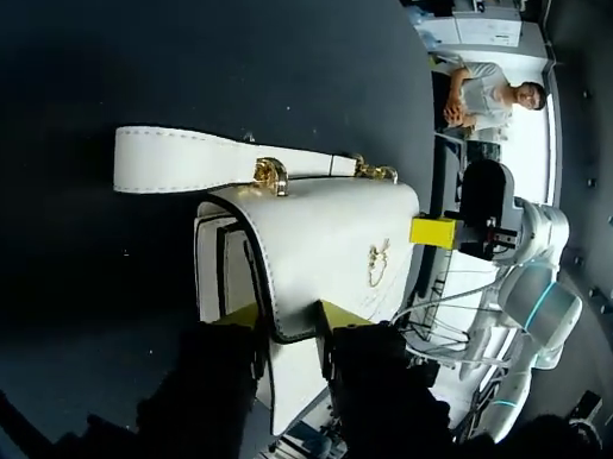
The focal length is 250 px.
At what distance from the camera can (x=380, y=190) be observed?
0.556 ft

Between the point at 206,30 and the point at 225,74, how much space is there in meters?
0.029

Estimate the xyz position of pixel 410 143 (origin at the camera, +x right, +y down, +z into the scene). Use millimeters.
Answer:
(184, -149, 400)

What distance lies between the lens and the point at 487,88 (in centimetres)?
102.3

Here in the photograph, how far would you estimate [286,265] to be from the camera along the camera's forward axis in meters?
0.091

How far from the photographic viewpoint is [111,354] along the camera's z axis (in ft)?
0.281

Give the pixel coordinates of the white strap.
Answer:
(186, 159)

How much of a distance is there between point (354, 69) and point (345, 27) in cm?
4.7

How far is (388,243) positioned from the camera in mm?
168

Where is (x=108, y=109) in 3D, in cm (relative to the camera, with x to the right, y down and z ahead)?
(-8.0, -4.8, 7.0)

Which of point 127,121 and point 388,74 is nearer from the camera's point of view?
point 127,121

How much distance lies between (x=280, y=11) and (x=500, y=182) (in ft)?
0.880

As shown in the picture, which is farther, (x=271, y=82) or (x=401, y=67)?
(x=401, y=67)

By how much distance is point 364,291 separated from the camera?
0.147 metres

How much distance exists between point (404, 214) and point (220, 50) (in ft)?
0.568

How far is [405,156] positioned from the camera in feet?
1.256

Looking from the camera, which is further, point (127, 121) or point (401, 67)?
point (401, 67)

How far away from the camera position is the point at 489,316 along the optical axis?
131.7cm
